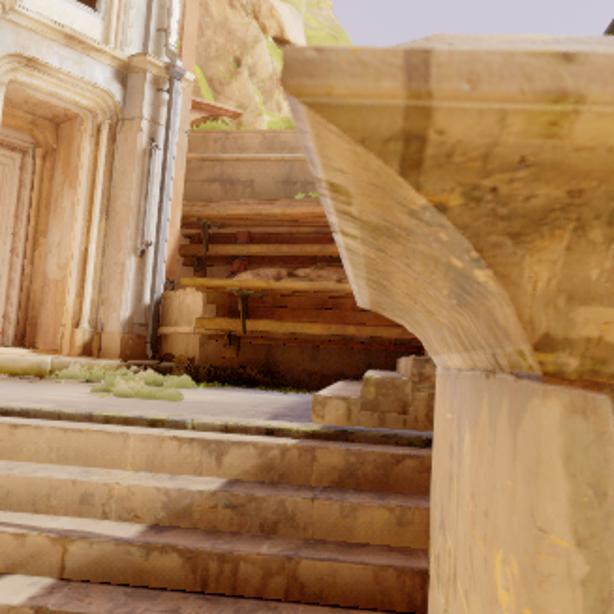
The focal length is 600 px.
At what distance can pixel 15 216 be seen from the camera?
10612 millimetres

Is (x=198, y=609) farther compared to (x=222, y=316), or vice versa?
(x=222, y=316)

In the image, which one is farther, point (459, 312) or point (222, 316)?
point (222, 316)

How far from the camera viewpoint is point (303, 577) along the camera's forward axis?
8.33ft

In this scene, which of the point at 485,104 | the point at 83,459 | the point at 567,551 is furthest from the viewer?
the point at 83,459

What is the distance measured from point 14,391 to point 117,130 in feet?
18.4

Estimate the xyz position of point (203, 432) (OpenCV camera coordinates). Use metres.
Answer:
(-0.58, 0.71, 3.44)

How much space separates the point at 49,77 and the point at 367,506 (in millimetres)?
8064

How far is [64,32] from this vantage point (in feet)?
27.6

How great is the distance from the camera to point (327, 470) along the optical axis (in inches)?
124

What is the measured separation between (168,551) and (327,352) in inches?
183

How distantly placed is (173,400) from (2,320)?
696 cm

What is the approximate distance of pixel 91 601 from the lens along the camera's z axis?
2.43 meters

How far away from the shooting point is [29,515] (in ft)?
9.75

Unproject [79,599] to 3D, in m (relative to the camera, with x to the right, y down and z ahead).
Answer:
(-0.90, 1.17, 2.45)

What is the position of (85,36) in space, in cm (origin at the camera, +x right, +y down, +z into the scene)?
(-311, -382, 861)

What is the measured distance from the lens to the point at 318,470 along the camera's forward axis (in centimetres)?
315

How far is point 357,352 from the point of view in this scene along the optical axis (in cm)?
705

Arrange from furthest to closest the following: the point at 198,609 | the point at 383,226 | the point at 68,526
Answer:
1. the point at 68,526
2. the point at 198,609
3. the point at 383,226

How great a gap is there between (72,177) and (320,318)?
566 centimetres

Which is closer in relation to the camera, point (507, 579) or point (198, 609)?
point (507, 579)

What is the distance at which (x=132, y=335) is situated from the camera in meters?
8.90

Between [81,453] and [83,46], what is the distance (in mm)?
7272
